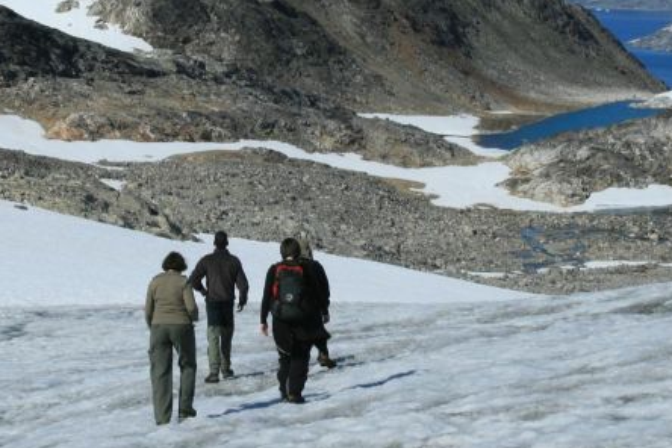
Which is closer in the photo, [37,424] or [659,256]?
[37,424]

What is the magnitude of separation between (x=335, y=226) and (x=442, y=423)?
146 feet

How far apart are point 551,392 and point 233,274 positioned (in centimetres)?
564

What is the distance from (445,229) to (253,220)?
30.1 feet

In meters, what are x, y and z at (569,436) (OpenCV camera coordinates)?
(2.53, 2.30, 14.58)

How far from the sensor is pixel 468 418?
16.2m

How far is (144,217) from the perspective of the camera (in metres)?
52.1

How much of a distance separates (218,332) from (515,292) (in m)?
23.9

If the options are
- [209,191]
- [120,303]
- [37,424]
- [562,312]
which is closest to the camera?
[37,424]

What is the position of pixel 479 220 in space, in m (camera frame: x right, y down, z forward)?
(7.12, -0.19, 66.67)

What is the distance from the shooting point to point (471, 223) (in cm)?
6480

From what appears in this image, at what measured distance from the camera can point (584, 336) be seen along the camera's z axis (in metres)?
22.1

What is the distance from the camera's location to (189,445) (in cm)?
1641

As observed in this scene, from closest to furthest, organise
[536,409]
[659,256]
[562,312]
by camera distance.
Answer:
[536,409]
[562,312]
[659,256]

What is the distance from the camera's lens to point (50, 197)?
171ft

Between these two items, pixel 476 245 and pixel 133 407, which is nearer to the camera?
pixel 133 407

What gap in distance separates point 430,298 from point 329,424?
22733 mm

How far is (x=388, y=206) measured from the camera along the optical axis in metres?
67.9

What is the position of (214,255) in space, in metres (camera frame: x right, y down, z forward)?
(-1.86, 0.47, 20.62)

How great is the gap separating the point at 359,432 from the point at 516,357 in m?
5.21

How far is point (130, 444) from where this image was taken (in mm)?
16655

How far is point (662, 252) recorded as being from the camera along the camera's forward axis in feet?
183

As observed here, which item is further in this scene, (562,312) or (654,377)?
(562,312)
